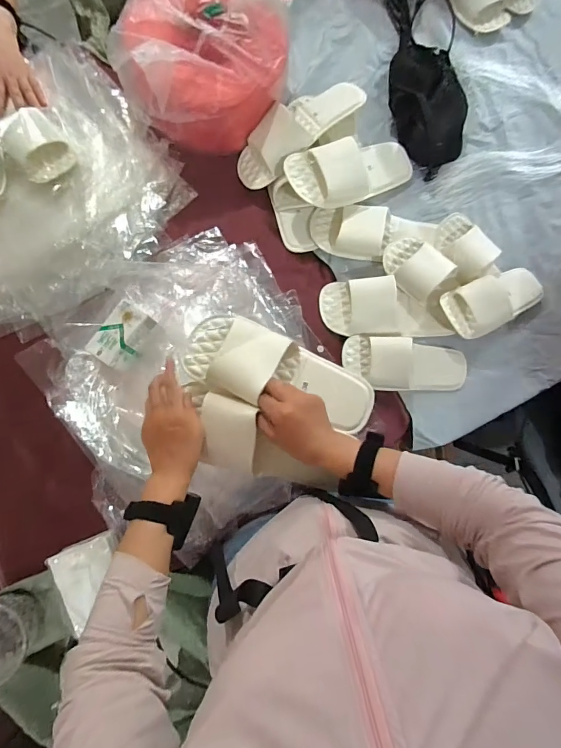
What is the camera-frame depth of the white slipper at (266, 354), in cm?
53.0
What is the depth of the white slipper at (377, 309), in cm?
72.4
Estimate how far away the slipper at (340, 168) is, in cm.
72.2
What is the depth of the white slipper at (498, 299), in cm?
71.5
